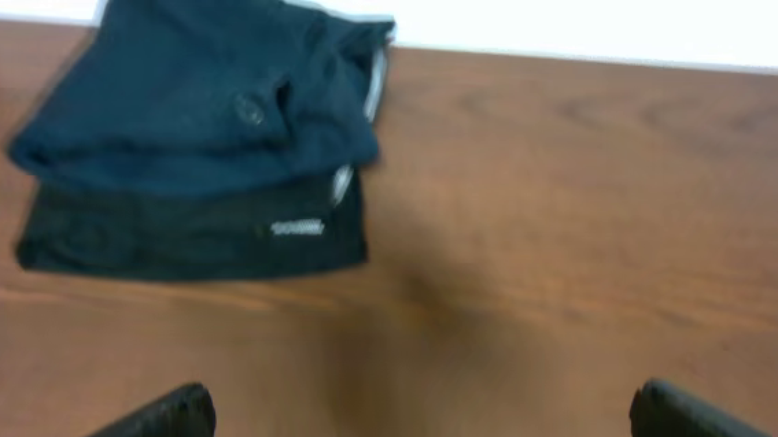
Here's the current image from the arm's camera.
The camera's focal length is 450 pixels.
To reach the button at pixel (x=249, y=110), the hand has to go left.
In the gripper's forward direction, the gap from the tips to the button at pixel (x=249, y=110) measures 253 millimetres.
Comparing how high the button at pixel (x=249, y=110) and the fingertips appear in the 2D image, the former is higher.
